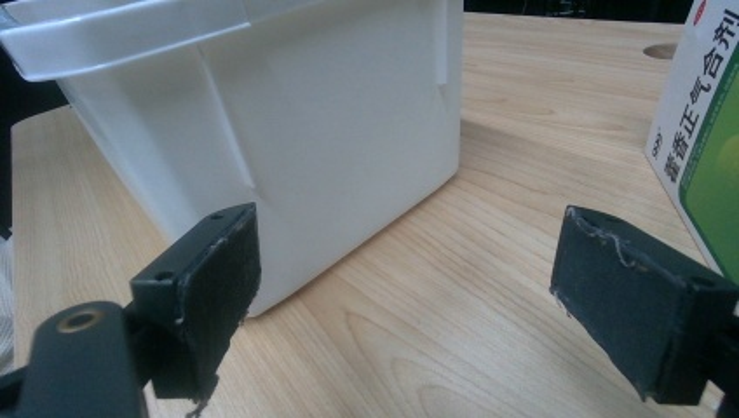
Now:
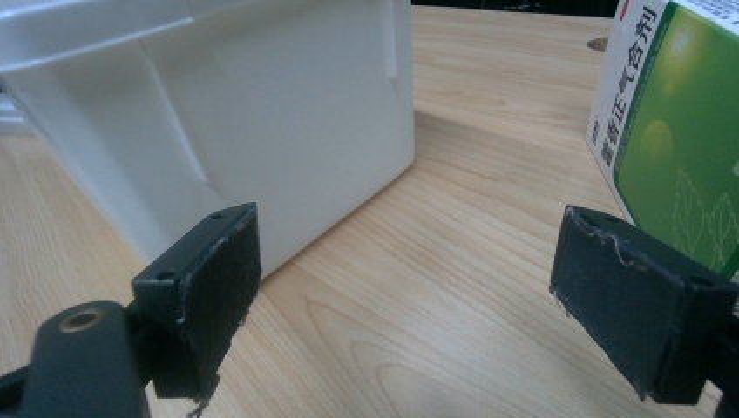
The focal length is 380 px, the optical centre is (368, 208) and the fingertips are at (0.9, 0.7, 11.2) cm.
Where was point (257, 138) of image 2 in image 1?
[303, 144]
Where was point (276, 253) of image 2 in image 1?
[315, 261]
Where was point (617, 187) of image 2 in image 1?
[684, 205]
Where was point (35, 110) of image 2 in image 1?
[95, 113]
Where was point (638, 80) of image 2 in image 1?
[716, 90]
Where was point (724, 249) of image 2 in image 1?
out of view
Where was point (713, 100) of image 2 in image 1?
out of view
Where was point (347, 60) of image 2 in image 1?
[398, 66]
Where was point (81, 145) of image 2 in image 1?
[135, 147]
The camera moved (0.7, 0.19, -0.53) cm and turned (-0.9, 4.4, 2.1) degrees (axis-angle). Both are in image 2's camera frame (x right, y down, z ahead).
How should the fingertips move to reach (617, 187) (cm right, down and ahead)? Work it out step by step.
Match in image 1: (684, 205)
Lens distortion: small
With the camera's turn undone = (684, 205) rotated by (0.9, -4.4, -2.1) degrees = (637, 189)
Shift in x = 637 - 617 = 20 px
Pixels from centre = 637 - 368 = 269 px
Depth = (focal length * move right - pixels from centre * move ahead) / shift = (380 * 0.7 - 269 * (-0.53)) / 20 = (266 - (-142.57)) / 20 = 408.57 / 20 = 20.4 cm
Right of the camera ≈ 13.5 cm
Down from the camera ≈ -1.2 cm
Offset = (right, down, depth) - fingertips = (13.5, -1.2, 20.4) - (0.9, 0.7, 11.2) = (12.6, -1.9, 9.2) cm
Between the fingers? no
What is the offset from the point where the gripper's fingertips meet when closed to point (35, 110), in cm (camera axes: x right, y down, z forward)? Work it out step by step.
Match in image 1: (95, 113)
Lens distortion: small
With the camera's turn undone = (95, 113) rotated by (0.9, -4.4, -2.1) degrees = (43, 112)
Shift in x = 43 - 35 = 8 px, too small to triangulate
Depth by eye ≈ 9.8 cm
Right of the camera = (x - centre x) * depth / focal length = (35 - 368) * 9.8 / 380 = -8.6 cm
Down from the camera = (y - centre y) * depth / focal length = (110 - 208) * 9.8 / 380 = -2.5 cm
Offset = (right, down, depth) - fingertips = (-8.6, -2.5, 9.8) - (0.9, 0.7, 11.2) = (-9.5, -3.2, -1.4) cm
Between the fingers? no
